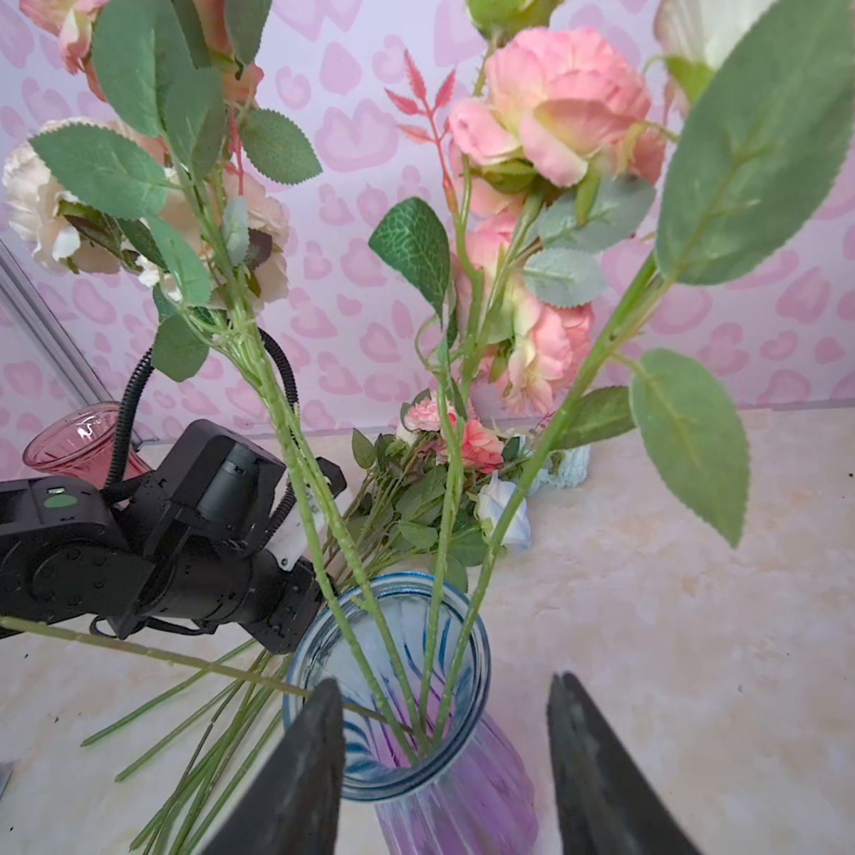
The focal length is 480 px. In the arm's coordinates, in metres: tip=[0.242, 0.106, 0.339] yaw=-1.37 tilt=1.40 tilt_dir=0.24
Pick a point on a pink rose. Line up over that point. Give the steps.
Pink rose: pixel (568, 99)
Going straight down, the gripper lands: below the image
Gap right in the image: about 0.057 m
Gap up in the image: about 0.119 m
Image right, in the arm's axes = (cos(yaw), sin(yaw)) = (cos(-1.37), sin(-1.37)) = (0.199, -0.980)
Image up, in the arm's axes = (-sin(yaw), cos(yaw)) = (0.980, 0.199)
Move = gap right * image right + gap up * image up = 0.057 * (0.199, -0.980) + 0.119 * (0.980, 0.199) = (0.128, -0.032) m
New position = tip + move = (0.242, 0.106) + (0.128, -0.032) = (0.370, 0.074) m
Length of the move = sqrt(0.128^2 + (-0.032)^2) = 0.132 m
Lined up already (within 0.02 m)? 0.132 >= 0.02, so no
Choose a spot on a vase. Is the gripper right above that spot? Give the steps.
Vase: pixel (454, 799)
Going straight down, the gripper lands: below the image
Gap right in the image: about -0.037 m
Gap up in the image: about 0.046 m
Image right, in the arm's axes = (cos(yaw), sin(yaw)) = (cos(-1.37), sin(-1.37)) = (0.199, -0.980)
Image up, in the arm's axes = (-sin(yaw), cos(yaw)) = (0.980, 0.199)
Move = gap right * image right + gap up * image up = -0.037 * (0.199, -0.980) + 0.046 * (0.980, 0.199) = (0.038, 0.045) m
New position = tip + move = (0.242, 0.106) + (0.038, 0.045) = (0.280, 0.151) m
Length of the move = sqrt(0.038^2 + 0.045^2) = 0.059 m
Lined up (within 0.02 m)? 0.059 >= 0.02, so no
